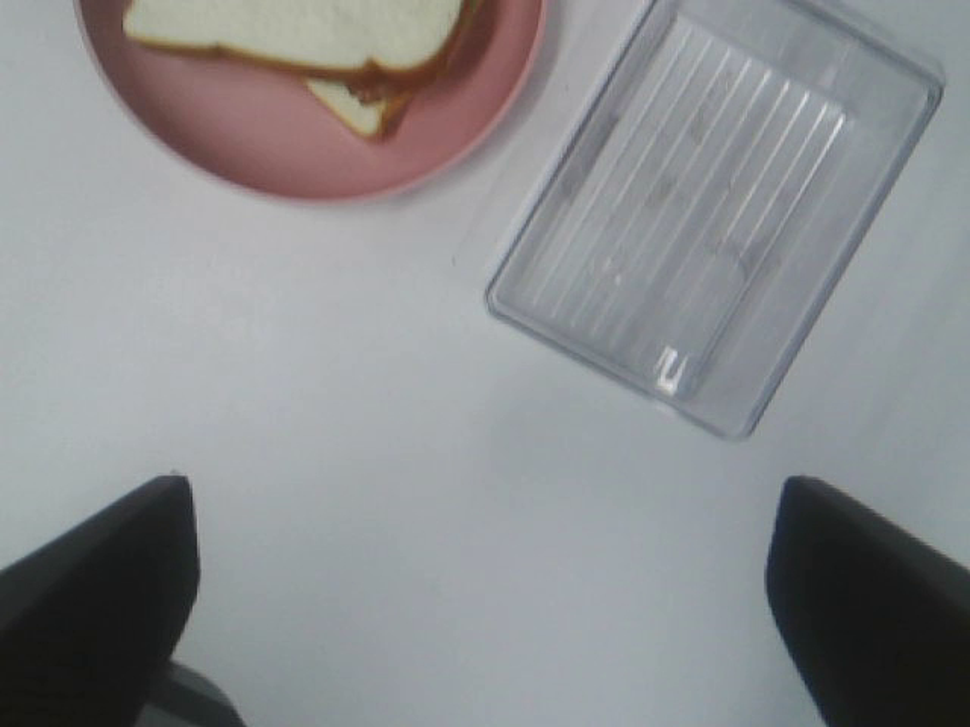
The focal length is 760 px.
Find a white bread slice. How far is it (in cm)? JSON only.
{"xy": [328, 38], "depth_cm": 32.0}
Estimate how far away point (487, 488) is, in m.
0.374
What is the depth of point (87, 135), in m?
0.354
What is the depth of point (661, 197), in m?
0.375
